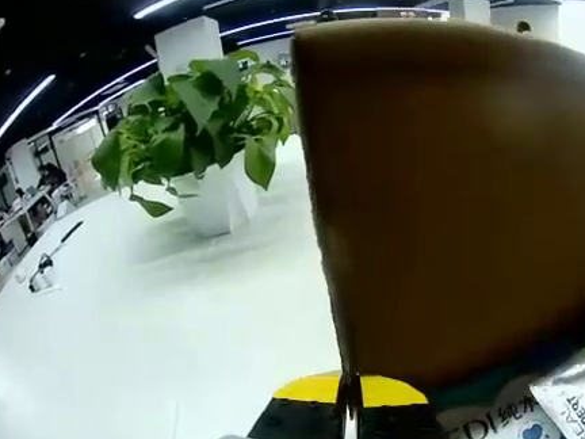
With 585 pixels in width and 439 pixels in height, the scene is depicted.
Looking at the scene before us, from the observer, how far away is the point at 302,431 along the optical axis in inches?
2.47

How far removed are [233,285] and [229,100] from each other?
0.247m

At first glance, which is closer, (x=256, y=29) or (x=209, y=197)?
(x=209, y=197)

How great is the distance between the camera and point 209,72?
1.074 ft

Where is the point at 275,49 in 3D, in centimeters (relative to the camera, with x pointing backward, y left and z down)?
(-566.5, 56.5, -382.7)

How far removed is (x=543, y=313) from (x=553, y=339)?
2.09 inches

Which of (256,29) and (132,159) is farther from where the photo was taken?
(256,29)

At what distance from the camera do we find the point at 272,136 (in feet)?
1.428

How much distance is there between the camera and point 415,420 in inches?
2.39

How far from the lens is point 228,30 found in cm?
530.5

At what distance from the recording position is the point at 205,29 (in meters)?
4.235

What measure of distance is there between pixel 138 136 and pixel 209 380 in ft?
1.058

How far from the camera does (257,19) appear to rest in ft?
16.780

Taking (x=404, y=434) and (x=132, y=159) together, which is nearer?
(x=404, y=434)

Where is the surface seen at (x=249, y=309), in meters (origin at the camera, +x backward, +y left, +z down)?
(-0.328, 0.054, 0.106)

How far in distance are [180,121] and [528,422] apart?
1.533 feet

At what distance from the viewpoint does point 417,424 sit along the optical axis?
0.191ft
